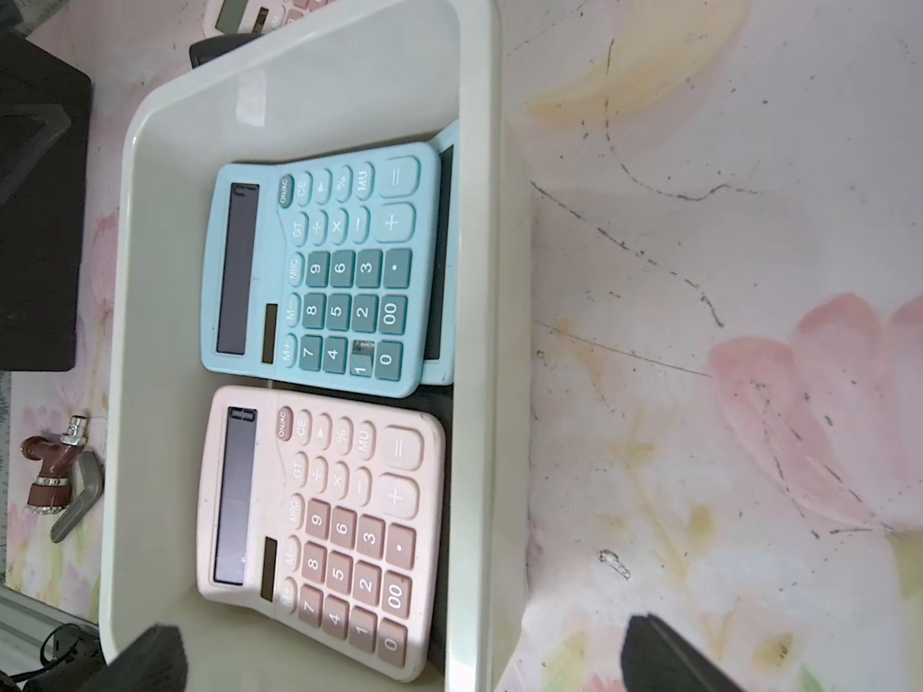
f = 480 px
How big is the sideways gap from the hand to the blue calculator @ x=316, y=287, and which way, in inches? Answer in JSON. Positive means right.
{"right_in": -1.9}
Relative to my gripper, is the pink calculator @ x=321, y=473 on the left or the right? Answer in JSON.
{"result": "left"}
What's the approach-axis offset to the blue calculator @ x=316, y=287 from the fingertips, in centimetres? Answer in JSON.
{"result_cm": 19.5}
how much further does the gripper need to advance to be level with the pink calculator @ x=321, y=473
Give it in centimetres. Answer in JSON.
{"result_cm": 14.5}
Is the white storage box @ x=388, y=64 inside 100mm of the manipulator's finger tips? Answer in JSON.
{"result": false}
